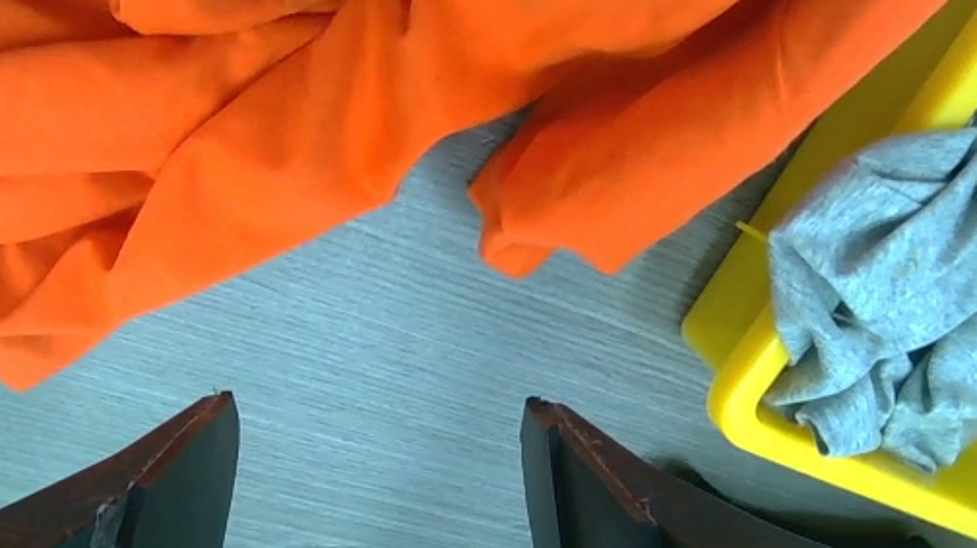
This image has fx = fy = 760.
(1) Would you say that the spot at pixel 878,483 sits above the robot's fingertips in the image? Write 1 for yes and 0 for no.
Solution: 0
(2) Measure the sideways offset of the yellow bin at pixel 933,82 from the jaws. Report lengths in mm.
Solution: 158 mm right
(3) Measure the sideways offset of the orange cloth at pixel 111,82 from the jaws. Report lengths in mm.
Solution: 73 mm left
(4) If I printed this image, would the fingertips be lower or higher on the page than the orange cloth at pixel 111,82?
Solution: lower
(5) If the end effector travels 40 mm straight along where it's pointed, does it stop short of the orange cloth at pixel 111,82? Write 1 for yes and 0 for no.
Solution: 1
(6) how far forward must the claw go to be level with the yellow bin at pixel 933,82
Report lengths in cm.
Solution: approx. 11.2 cm
